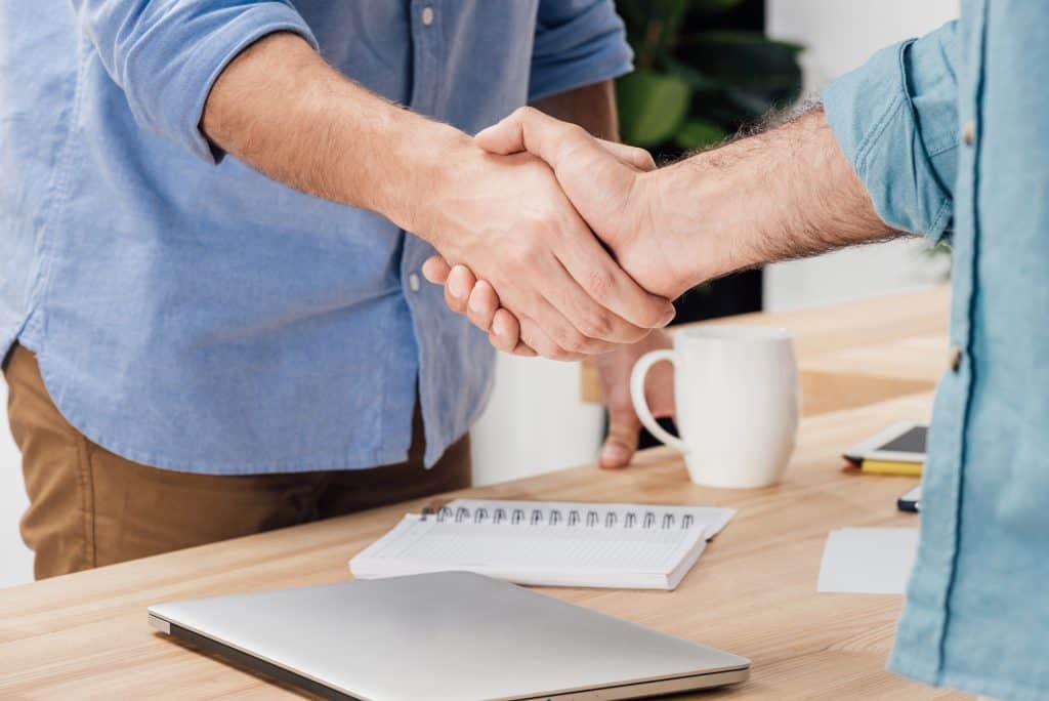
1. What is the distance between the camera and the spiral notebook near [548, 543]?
About 1213 millimeters from the camera.
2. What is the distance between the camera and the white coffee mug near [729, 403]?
About 1369 millimeters from the camera.
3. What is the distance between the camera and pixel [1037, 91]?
About 897 millimeters from the camera.
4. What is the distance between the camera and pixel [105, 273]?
About 1396 millimeters from the camera.
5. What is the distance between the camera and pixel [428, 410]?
About 1467 millimeters from the camera.
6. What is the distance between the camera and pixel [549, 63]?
About 1636 millimeters from the camera.
